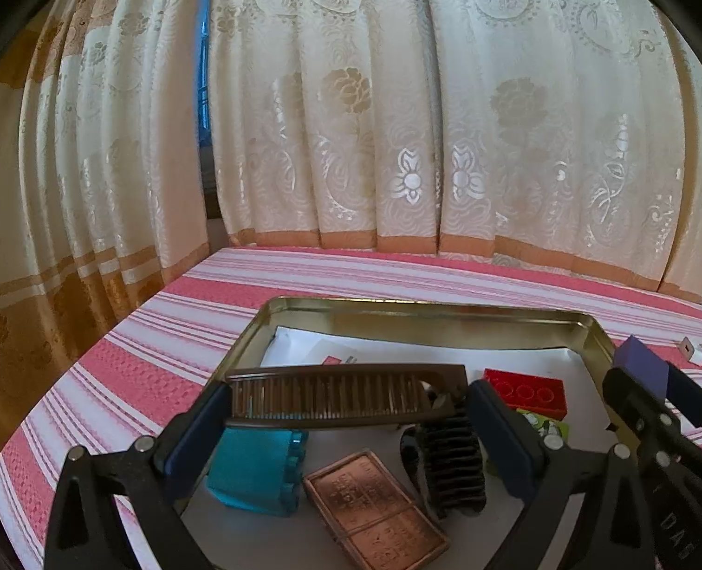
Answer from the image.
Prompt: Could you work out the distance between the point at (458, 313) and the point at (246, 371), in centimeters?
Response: 16.8 centimeters

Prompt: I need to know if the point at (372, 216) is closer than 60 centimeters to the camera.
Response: Yes

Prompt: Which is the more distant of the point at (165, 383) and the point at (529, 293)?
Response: The point at (529, 293)

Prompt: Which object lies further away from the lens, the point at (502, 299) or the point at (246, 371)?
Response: The point at (502, 299)

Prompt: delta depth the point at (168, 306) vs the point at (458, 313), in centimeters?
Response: 10.5 centimeters

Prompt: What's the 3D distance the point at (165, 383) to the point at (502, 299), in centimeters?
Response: 37.4 centimeters

